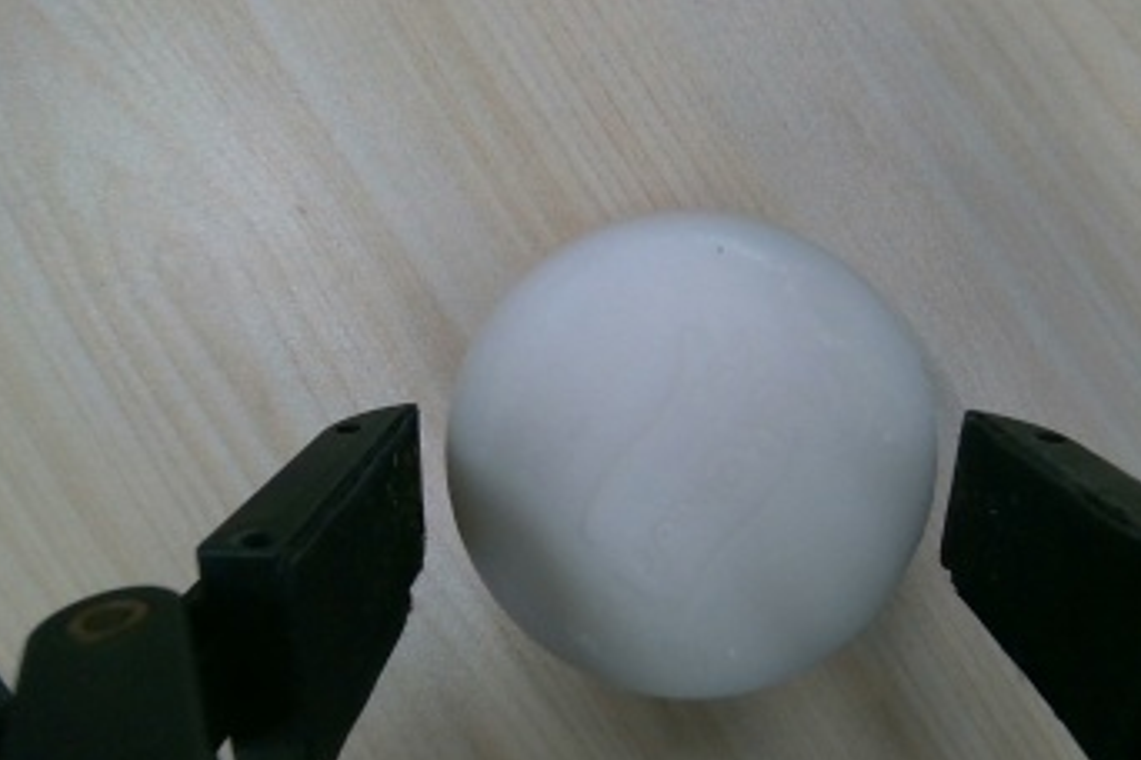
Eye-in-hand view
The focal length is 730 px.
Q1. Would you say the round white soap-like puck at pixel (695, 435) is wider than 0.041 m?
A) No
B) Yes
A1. B

